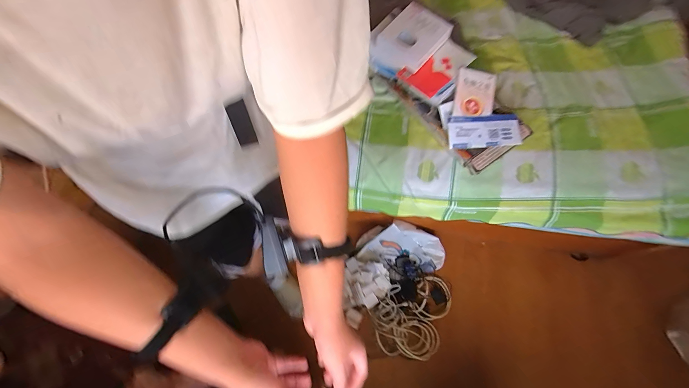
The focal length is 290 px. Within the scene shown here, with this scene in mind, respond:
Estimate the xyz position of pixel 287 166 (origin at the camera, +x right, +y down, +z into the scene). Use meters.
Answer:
(-0.067, -0.032, 0.348)

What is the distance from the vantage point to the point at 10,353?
2.214 ft

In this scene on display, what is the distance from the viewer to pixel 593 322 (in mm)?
967

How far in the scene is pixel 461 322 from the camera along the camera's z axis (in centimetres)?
113.5

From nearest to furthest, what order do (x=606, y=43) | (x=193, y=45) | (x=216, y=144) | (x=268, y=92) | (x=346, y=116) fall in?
1. (x=193, y=45)
2. (x=268, y=92)
3. (x=346, y=116)
4. (x=216, y=144)
5. (x=606, y=43)

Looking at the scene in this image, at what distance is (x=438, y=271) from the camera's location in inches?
47.25

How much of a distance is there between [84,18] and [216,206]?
1.242 ft

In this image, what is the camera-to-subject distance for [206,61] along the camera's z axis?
27.3cm

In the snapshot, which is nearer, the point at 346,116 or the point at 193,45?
the point at 193,45

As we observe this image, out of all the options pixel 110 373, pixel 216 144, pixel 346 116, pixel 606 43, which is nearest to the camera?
pixel 346 116

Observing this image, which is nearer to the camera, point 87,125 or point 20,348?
point 87,125

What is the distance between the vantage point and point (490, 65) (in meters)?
1.01

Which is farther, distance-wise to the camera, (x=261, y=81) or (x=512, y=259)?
(x=512, y=259)

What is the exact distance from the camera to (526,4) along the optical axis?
97.2cm

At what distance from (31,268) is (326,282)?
280 millimetres

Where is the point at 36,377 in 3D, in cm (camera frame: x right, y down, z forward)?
(-68.7, 40.9, 65.6)

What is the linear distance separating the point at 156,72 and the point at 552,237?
1237 mm

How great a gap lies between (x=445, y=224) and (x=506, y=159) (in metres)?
0.37

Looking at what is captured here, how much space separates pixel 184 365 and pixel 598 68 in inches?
49.82

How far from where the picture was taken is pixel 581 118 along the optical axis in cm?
94.5

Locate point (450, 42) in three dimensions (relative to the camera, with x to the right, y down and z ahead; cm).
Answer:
(33.0, -47.5, 92.2)

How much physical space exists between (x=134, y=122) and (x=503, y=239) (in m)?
1.21

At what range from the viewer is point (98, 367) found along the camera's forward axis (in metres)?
0.67
